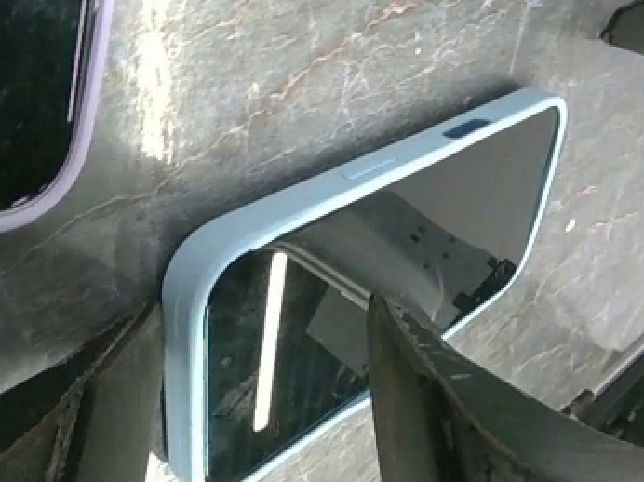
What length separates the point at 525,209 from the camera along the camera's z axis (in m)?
0.25

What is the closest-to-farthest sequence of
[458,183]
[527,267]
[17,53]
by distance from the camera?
1. [17,53]
2. [458,183]
3. [527,267]

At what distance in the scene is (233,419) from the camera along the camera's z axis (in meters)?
0.17

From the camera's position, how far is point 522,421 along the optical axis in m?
0.09

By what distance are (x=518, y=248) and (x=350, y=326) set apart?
0.09 meters

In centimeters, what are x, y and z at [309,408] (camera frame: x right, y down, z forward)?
(-0.3, 4.4, 19.3)

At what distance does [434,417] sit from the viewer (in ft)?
0.29

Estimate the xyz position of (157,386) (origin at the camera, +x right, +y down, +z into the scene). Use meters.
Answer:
(-0.033, 0.029, 0.145)

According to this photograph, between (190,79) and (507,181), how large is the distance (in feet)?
0.41

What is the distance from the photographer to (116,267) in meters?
0.14

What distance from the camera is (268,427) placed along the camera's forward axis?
7.14 inches

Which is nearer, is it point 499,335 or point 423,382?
point 423,382

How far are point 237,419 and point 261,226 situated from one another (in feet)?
0.16

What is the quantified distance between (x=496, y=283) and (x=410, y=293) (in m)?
0.06

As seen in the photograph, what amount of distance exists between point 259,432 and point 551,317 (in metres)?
0.22

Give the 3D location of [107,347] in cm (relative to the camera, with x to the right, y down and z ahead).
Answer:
(-3.3, 1.6, 11.1)

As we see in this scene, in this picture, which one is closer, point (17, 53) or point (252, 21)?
point (17, 53)

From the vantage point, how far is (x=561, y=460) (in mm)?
72

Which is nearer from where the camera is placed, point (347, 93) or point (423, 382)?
point (423, 382)

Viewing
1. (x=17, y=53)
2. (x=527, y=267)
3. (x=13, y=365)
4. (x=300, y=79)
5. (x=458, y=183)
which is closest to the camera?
(x=17, y=53)

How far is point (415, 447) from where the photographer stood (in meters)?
0.10

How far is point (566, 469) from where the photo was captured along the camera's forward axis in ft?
0.22

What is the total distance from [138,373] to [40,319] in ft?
0.07
